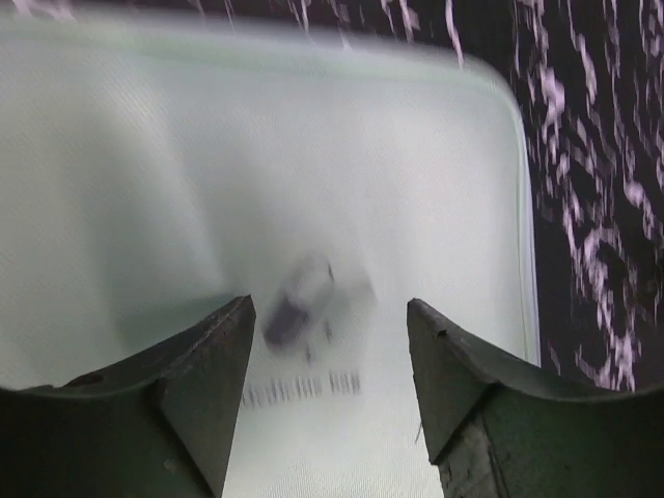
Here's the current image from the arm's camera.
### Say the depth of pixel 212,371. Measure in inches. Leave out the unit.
3.9

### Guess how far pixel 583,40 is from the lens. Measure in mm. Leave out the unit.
360

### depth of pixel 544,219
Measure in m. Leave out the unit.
0.343

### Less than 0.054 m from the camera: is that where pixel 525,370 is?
Nope.

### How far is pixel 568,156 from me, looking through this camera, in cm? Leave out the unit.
35.3

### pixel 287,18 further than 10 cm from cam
Yep.

